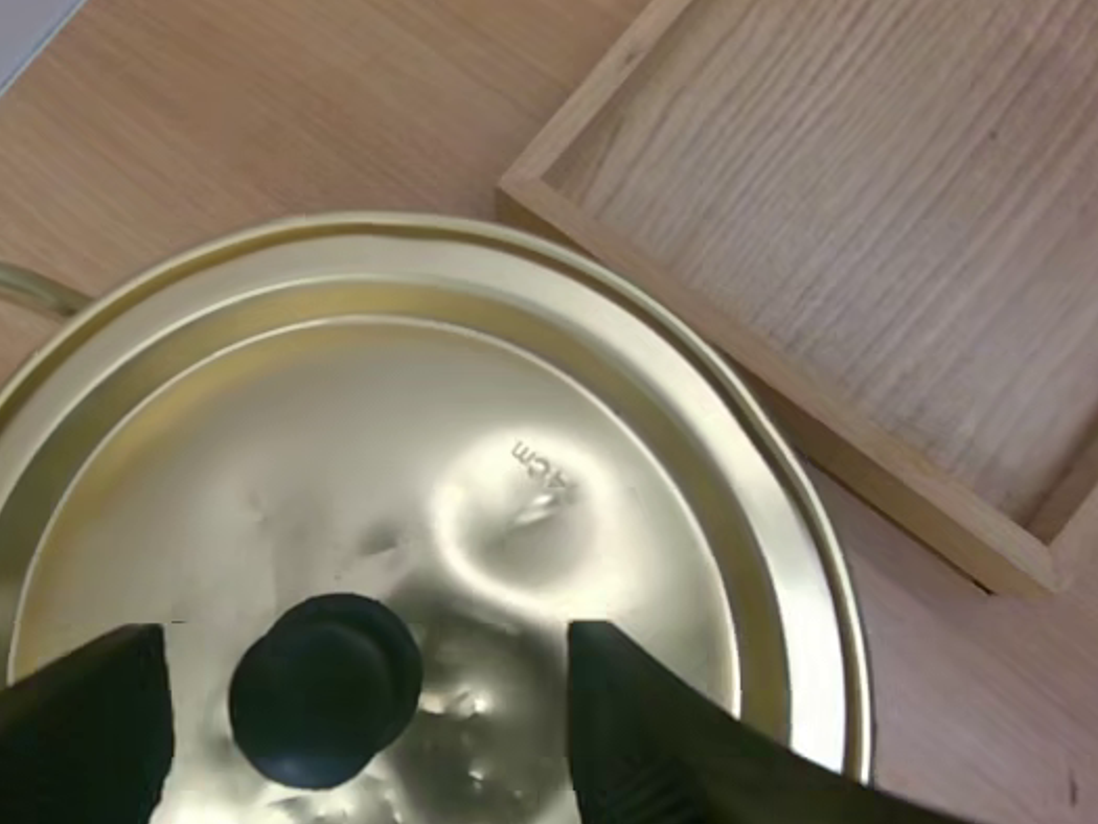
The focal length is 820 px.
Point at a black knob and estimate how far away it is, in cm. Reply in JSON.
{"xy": [325, 687], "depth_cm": 11.4}
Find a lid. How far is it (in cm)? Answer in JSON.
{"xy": [607, 498], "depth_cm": 14.4}
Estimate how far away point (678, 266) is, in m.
0.21
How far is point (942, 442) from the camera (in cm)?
20.0
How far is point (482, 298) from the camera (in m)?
0.15
